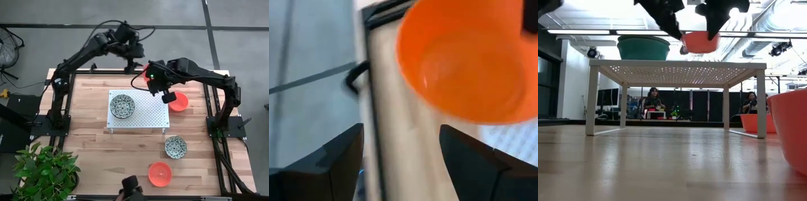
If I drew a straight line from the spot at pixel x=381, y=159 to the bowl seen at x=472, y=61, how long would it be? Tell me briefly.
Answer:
Around 0.306 metres, point to point.
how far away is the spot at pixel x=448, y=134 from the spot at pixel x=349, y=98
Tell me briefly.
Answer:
roughly 1.518 metres
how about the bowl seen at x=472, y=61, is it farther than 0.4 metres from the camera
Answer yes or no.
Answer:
No.
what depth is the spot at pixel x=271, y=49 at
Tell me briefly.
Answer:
It's about 2.090 metres away.
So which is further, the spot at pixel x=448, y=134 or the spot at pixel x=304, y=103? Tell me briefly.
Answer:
That's the spot at pixel x=304, y=103.
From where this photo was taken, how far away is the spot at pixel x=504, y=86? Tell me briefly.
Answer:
It's about 0.160 metres away.
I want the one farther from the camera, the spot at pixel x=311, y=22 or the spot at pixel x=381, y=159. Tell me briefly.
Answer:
The spot at pixel x=311, y=22, it's more distant.
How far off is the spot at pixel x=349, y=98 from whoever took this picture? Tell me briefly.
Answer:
1.534 metres.
